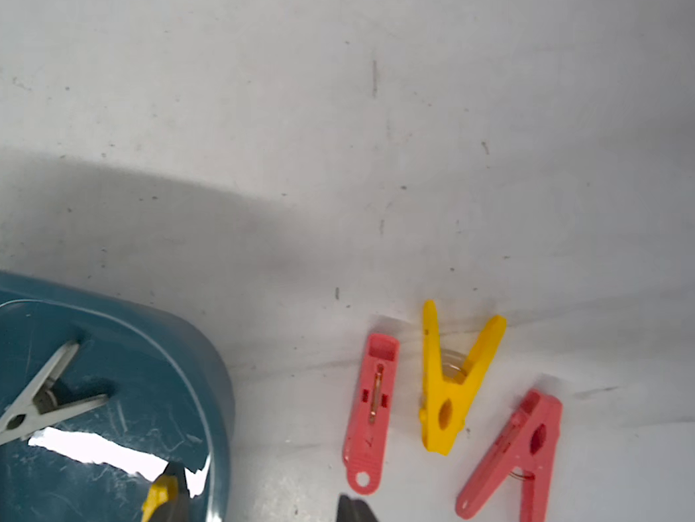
**Question:** The spot at pixel (686,508) is how far from the camera? [cm] A rough figure will do.
**Answer:** 20 centimeters

**Question:** Tell me the distance from the viewpoint to the spot at pixel (385,5). [cm] A rough figure will do.
**Answer:** 19 centimeters

**Question:** What's the depth to the spot at pixel (419,513)? [cm] A rough figure will do.
**Answer:** 19 centimeters

**Question:** camera to the spot at pixel (589,66) distance pls
[cm] A rough figure will do.
**Answer:** 20 centimeters

